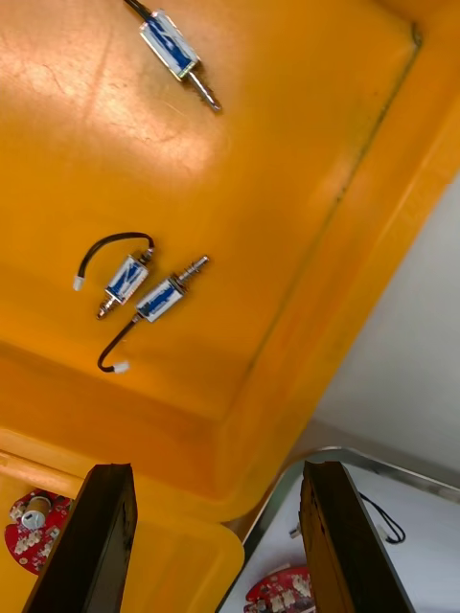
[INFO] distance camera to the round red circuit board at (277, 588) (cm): 30.0
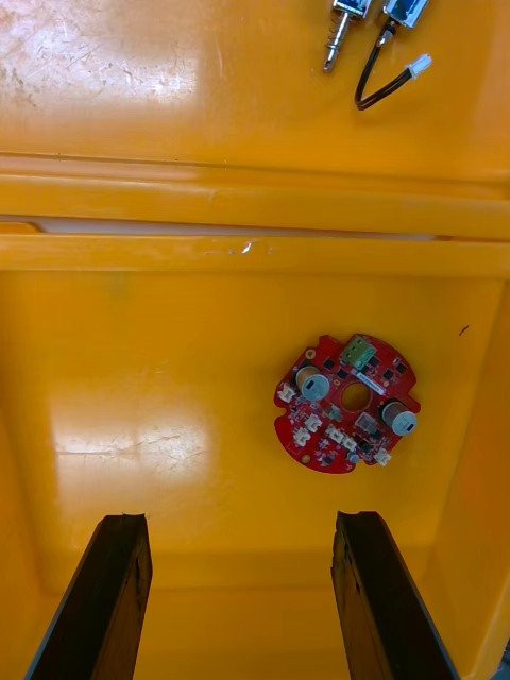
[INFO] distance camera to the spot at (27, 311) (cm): 23.2
